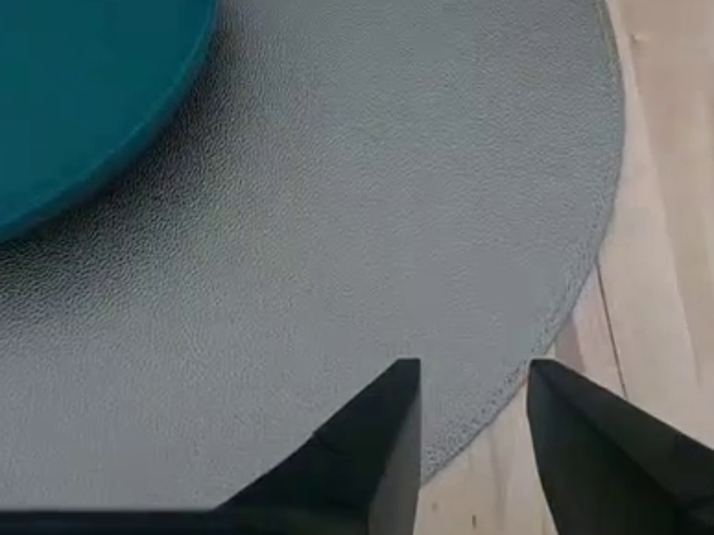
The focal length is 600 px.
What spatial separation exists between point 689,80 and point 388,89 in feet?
0.377

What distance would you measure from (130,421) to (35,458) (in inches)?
1.13

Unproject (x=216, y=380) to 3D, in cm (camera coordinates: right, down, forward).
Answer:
(-4.3, 3.5, 18.9)

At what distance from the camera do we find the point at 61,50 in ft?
0.773

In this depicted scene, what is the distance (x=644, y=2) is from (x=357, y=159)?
0.136m

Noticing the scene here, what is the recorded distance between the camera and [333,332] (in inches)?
7.55

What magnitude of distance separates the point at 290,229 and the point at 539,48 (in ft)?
0.393

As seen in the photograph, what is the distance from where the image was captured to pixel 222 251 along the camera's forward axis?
8.11 inches

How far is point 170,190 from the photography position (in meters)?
0.217

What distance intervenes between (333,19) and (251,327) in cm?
12.8

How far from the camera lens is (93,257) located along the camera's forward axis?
209 millimetres

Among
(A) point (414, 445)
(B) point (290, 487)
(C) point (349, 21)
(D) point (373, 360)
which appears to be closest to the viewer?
(B) point (290, 487)

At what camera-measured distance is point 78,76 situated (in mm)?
230

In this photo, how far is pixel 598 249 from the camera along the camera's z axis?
0.639 feet

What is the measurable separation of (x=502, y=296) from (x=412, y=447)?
11.7 cm

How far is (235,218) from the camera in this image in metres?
0.210

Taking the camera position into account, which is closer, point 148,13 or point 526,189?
point 526,189

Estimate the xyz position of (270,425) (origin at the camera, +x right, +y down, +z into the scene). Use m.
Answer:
(-0.026, 0.048, 0.183)

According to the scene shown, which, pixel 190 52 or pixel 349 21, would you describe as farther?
pixel 349 21

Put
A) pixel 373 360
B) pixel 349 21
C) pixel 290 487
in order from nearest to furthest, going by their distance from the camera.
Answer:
1. pixel 290 487
2. pixel 373 360
3. pixel 349 21

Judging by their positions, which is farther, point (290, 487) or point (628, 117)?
point (628, 117)

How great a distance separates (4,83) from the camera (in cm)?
23.3

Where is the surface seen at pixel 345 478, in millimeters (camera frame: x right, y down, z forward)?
(-1, 22, 62)
